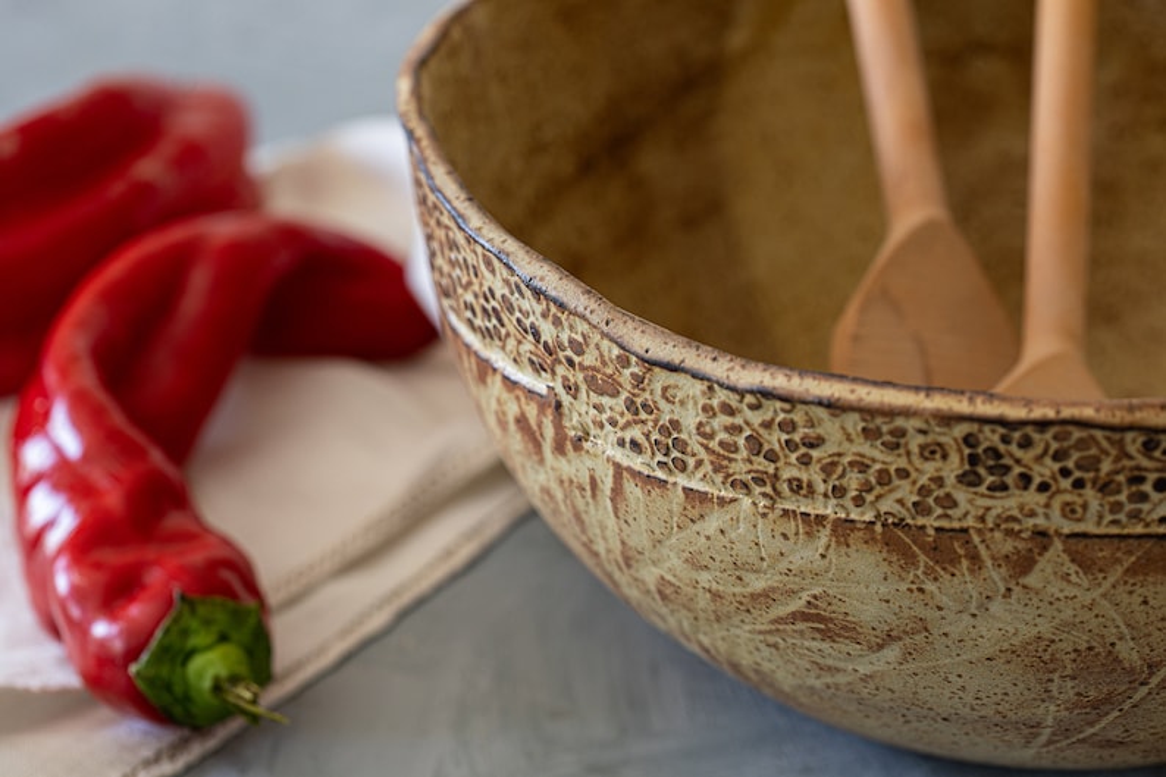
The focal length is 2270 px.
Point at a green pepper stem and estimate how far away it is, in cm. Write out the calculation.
Location: (245, 701)
Edges: (215, 682), (285, 724)
Size in the image = sqrt((285 - 215)^2 + (724 - 682)^2) = 82 px
Physical size: about 1.7 cm
Distance from the camera = focal length * physical size / size in the image = 2270 * 1.7 / 82 = 47.1 cm
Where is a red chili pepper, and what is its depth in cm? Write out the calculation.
Location: (144, 428)
Edges: (91, 688), (254, 216)
Size in the image = sqrt((254 - 91)^2 + (688 - 216)^2) = 499 px
Physical size: about 11.9 cm
Distance from the camera = focal length * physical size / size in the image = 2270 * 11.9 / 499 = 54.1 cm
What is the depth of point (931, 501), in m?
0.38
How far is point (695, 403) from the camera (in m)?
0.39
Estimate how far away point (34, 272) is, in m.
0.63
